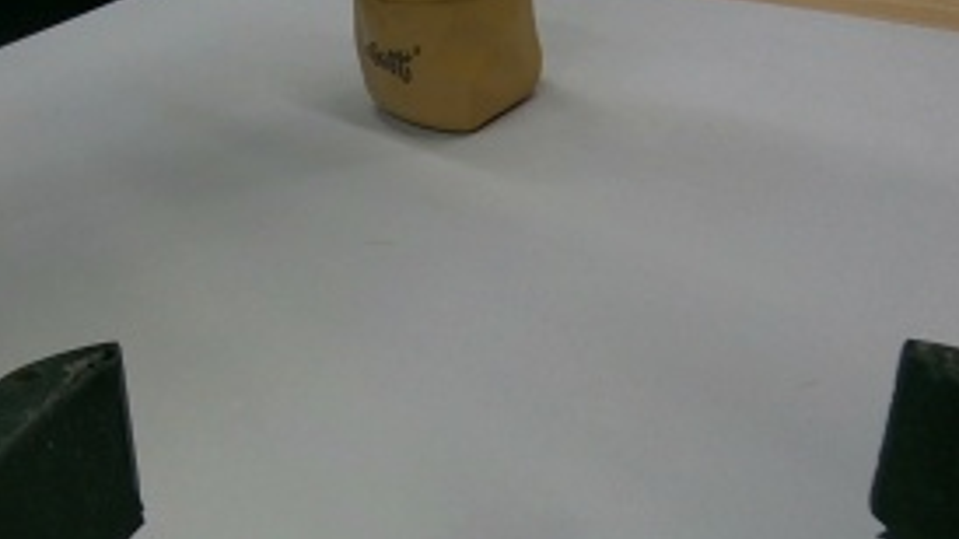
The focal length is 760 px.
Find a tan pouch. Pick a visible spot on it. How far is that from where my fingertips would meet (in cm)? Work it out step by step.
Where the fingertips would meet: at (492, 362), depth: about 11.2 cm
Tan pouch: at (446, 19), depth: about 30.0 cm
Ahead = object depth - fingertip depth = 30.0 - 11.2 = 18.8 cm
Right of the fingertips: about -0.3 cm
Down from the fingertips: about -12.5 cm
Total distance = sqrt(ahead^2 + right^2 + down^2) = sqrt(18.8^2 + (-0.3)^2 + (-12.5)^2) = 22.6 cm
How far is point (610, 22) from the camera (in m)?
0.40
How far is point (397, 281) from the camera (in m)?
0.26
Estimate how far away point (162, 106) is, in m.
0.42
